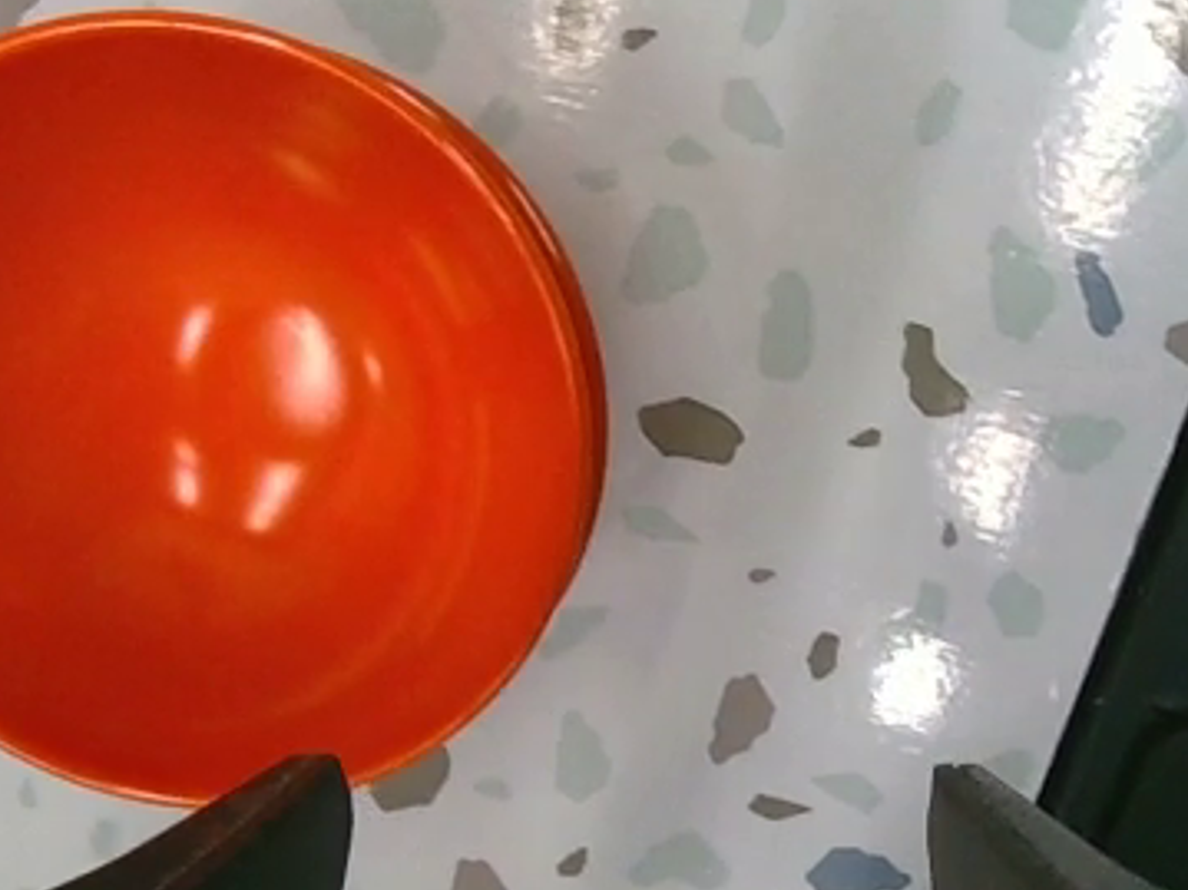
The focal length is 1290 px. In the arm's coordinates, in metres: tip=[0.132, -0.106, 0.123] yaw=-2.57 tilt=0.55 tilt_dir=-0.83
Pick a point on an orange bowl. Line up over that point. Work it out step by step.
Orange bowl: pixel (190, 375)
Spot straight below the gripper: (720, 519)
Offset right in the picture ≈ -0.087 m
Offset up in the picture ≈ 0.033 m
Picture right, in the arm's axes = (cos(yaw), sin(yaw)) = (cos(-2.57), sin(-2.57)) = (-0.841, -0.541)
Picture up, in the arm's axes = (-sin(yaw), cos(yaw)) = (0.541, -0.841)
Move = offset right · picture right + offset up · picture up = -0.087 · (-0.841, -0.541) + 0.033 · (0.541, -0.841) = (0.091, 0.019) m
Goal = tip + move = (0.132, -0.106) + (0.091, 0.019) = (0.223, -0.087) m
Distance to move = √(0.091² + 0.019²) = 0.093 m
Lined up already (within 0.02 m)? 0.093 ≥ 0.02, so no
